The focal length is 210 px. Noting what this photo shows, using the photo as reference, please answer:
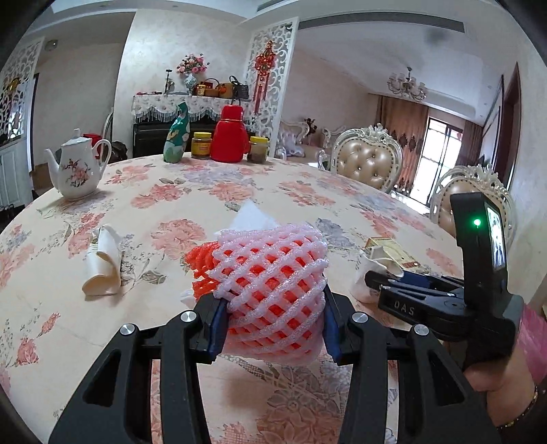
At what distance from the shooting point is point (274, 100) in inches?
88.85

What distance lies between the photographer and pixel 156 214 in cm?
35.2

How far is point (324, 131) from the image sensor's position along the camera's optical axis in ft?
12.921

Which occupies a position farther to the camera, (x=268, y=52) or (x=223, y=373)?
(x=268, y=52)

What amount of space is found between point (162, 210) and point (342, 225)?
37.7cm

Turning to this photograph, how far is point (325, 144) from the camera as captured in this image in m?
3.902

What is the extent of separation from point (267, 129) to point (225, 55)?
134.8 cm

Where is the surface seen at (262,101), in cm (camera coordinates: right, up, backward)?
(-17.0, 159.8, -238.4)

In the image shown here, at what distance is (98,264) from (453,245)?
31.60 inches

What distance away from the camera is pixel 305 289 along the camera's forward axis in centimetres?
9.4

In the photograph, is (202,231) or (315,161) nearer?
(202,231)

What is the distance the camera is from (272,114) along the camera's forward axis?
2.335 meters

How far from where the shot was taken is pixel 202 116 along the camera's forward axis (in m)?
2.198

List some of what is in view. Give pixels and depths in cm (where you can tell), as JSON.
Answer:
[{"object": "flowered white teapot", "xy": [77, 167]}, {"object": "red thermos", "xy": [229, 135], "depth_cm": 76.6}]

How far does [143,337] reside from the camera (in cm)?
6.5

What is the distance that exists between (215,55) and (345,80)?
313.3 centimetres

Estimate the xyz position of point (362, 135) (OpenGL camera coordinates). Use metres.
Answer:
(0.620, 0.640, -1.312)

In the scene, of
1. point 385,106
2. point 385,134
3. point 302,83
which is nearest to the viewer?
point 385,134
